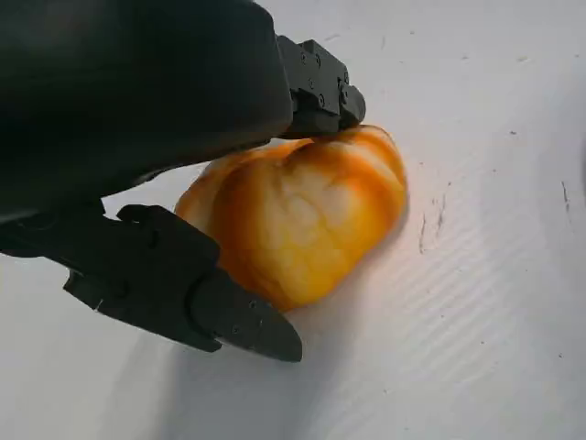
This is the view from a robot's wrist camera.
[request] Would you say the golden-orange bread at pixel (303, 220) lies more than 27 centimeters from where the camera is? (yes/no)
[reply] no
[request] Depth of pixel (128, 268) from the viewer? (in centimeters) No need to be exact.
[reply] That's 8 centimeters.
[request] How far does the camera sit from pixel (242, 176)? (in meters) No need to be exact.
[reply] 0.13 meters or so.
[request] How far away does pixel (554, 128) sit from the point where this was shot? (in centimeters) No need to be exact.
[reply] Approximately 16 centimeters.
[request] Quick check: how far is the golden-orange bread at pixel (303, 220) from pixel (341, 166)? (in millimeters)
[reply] Estimated: 26 millimeters.
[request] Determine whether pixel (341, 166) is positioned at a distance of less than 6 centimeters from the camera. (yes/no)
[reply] no
